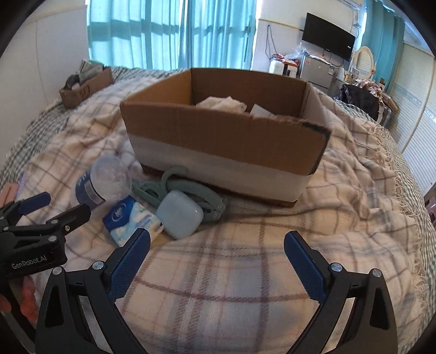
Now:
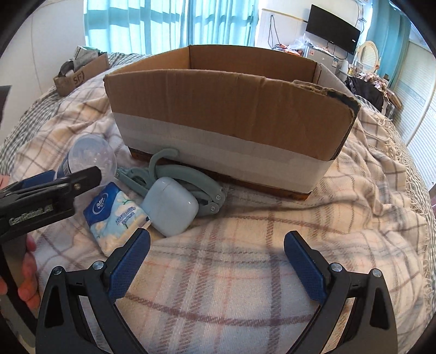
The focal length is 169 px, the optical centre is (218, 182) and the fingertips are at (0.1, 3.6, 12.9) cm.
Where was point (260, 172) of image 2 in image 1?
[253, 186]
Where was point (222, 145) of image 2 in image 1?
[222, 165]
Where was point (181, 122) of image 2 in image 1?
[188, 147]
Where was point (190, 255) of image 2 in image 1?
[197, 251]
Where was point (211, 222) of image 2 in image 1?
[213, 227]
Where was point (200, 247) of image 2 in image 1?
[206, 245]
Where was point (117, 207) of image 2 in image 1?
[135, 215]
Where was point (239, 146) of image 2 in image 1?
[235, 166]
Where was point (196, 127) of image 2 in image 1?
[200, 151]
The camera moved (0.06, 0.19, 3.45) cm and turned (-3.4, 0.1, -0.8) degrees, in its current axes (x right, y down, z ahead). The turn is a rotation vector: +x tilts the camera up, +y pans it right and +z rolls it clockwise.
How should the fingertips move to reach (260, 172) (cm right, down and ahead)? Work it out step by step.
Same point in image 1: (253, 186)
Lens distortion: small
With the camera's turn undone = (253, 186) rotated by (3.4, -0.1, 0.8) degrees = (253, 176)
Shift in x = 253 - 260 = -7 px, too small to triangulate
Depth by eye ≈ 13.2 cm
Right of the camera = (x - centre x) · depth / focal length = (260 - 218) · 13.2 / 169 = 3.3 cm
Down from the camera = (y - centre y) · depth / focal length = (172 - 182) · 13.2 / 169 = -0.8 cm
From the fingertips = (right, down, depth) - fingertips = (3.3, -0.8, 13.2) - (0.1, 3.6, 12.9) = (3.2, -4.4, 0.3) cm
Is that point where the fingertips would close? no
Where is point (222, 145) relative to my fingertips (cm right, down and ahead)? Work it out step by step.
Same point in image 1: (222, 165)
Lens distortion: small
With the camera's turn undone = (222, 165) rotated by (3.4, -0.1, 0.8) degrees = (222, 155)
Shift in y = 155 - 145 = 10 px
Pixels from centre = 155 - 182 = -27 px
Depth = (focal length · move down - pixels from centre · move ahead) / shift = (169 · 0.19 - (-27) · 3.45) / 10 = (32.11 - (-93.15)) / 10 = 125.26 / 10 = 12.5 cm
Right of the camera = (x - centre x) · depth / focal length = (222 - 218) · 12.5 / 169 = 0.3 cm
Down from the camera = (y - centre y) · depth / focal length = (145 - 182) · 12.5 / 169 = -2.7 cm
From the fingertips = (right, down, depth) - fingertips = (0.3, -2.7, 12.5) - (0.1, 3.6, 12.9) = (0.2, -6.3, -0.4) cm
Is that point where the fingertips would close? no
